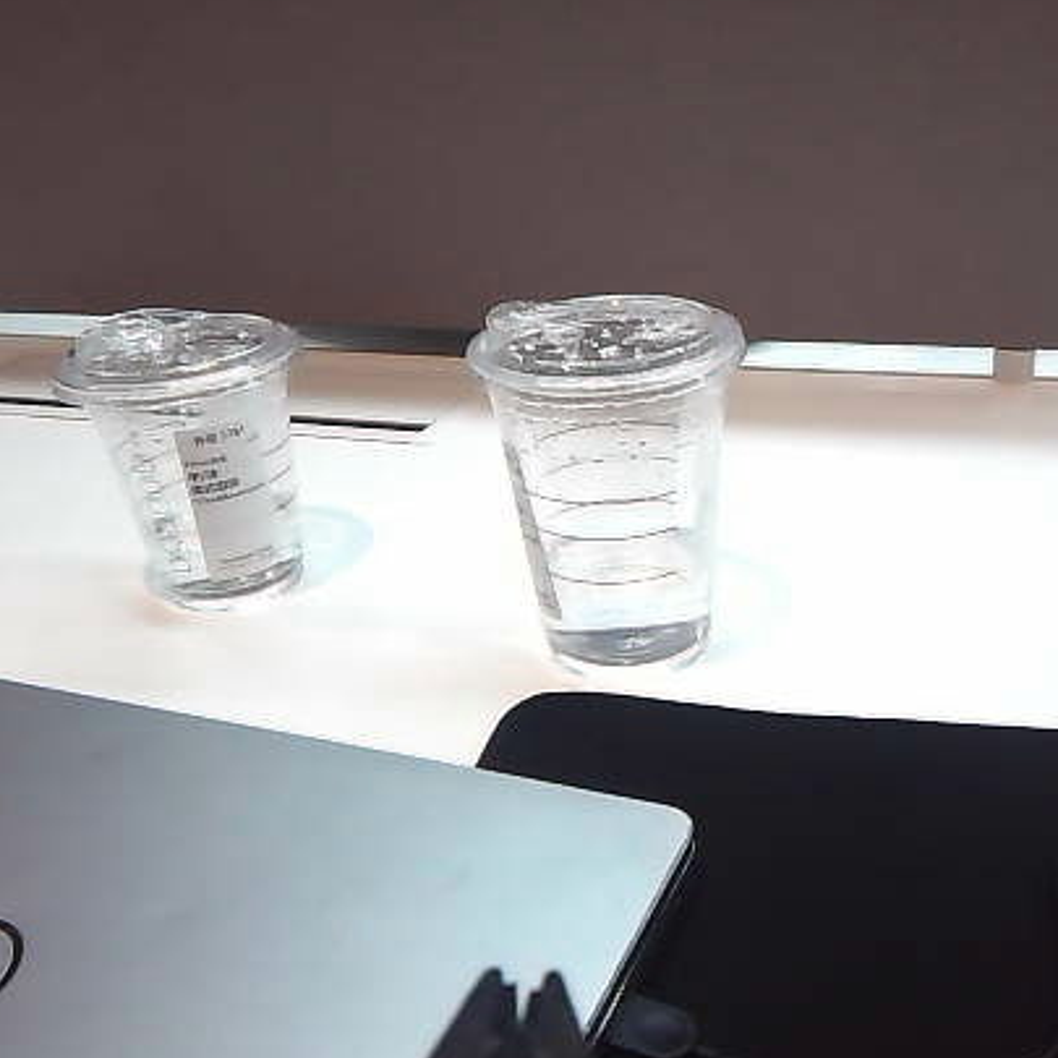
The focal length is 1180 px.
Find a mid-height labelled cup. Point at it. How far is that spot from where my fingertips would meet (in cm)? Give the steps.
Where the fingertips would meet: pixel (528, 1023), depth ≈ 9.6 cm
Mid-height labelled cup: pixel (604, 382), depth ≈ 37.0 cm
Ahead = object depth - fingertip depth = 37.0 - 9.6 = 27.4 cm
Right of the fingertips ≈ -0.2 cm
Down from the fingertips ≈ -9.3 cm
Straight-line distance = √(ahead² + right² + down²) = √(27.4² + (-0.2)² + (-9.3)²) = 28.9 cm
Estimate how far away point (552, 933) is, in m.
0.293
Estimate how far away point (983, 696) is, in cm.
41.4
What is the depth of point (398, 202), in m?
0.738
